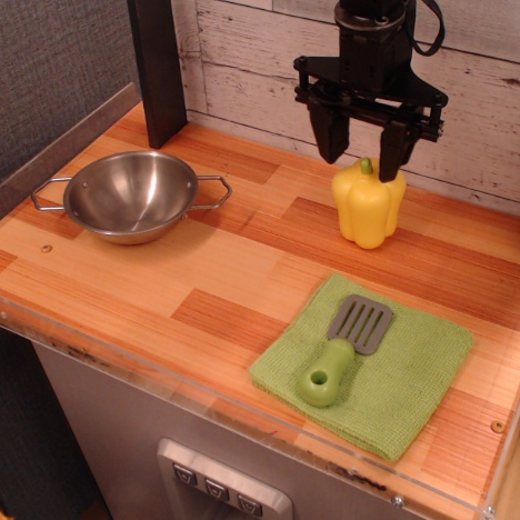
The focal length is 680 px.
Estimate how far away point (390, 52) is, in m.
0.396
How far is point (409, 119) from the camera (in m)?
0.413
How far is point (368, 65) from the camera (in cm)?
39.6
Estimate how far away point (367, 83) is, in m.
0.406
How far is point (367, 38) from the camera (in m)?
0.375
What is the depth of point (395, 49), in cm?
40.0
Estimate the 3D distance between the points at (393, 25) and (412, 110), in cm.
5.8
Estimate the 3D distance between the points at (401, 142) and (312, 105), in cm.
6.4
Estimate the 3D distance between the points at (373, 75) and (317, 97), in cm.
4.8
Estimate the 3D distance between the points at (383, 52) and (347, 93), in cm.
5.6
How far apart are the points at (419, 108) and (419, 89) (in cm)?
1.3
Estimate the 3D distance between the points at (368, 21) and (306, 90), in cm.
7.9
